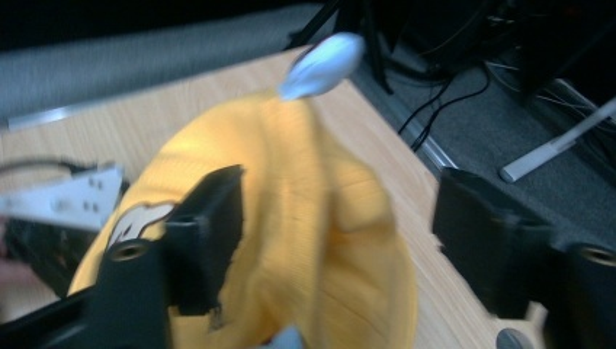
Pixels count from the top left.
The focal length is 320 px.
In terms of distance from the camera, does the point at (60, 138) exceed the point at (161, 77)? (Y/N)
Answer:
N
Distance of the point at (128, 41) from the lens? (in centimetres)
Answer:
approximately 124.6 cm
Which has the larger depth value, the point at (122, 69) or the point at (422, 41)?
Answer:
the point at (422, 41)
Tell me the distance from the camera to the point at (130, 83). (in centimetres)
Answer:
approximately 116.1 cm
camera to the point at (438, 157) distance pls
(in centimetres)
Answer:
approximately 130.2 cm
